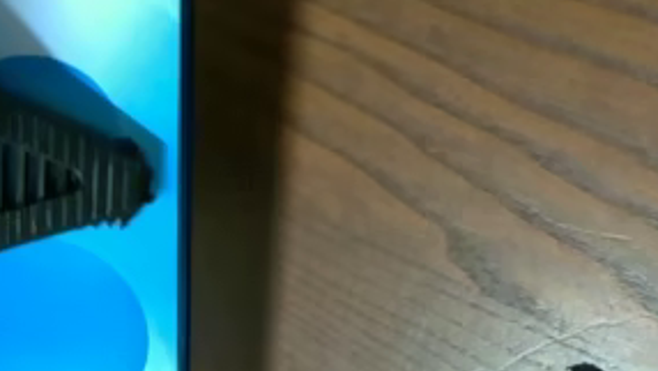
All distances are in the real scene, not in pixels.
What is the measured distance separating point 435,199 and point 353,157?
0.028 meters

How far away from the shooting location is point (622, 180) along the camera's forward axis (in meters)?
0.159

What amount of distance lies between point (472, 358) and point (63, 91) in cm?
12.1

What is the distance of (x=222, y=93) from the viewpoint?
23.6cm

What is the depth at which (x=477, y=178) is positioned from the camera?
18.3 centimetres

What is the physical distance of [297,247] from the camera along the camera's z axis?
0.222 m

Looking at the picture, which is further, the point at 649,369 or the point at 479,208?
the point at 479,208

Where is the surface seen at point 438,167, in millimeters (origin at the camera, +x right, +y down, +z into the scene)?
(28, -5, 189)

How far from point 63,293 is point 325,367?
0.242 feet

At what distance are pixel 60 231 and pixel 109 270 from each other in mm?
16

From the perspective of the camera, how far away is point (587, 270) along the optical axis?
166mm

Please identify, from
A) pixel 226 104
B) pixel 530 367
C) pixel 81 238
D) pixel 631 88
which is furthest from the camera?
pixel 226 104

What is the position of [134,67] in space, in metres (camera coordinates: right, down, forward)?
(-0.047, -0.029, 0.189)

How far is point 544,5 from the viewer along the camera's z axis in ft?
0.551

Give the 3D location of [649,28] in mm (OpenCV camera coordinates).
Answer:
(69, -34, 153)

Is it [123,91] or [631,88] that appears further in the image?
[123,91]

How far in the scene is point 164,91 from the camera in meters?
0.190

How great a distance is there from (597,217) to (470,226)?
0.108 feet

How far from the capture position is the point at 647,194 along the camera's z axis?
156 mm

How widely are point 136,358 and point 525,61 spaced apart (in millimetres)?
125

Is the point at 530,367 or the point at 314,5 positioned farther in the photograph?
the point at 314,5

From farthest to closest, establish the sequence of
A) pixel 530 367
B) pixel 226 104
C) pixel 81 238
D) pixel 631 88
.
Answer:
1. pixel 226 104
2. pixel 81 238
3. pixel 530 367
4. pixel 631 88

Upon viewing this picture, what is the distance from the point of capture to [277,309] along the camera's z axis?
9.04 inches
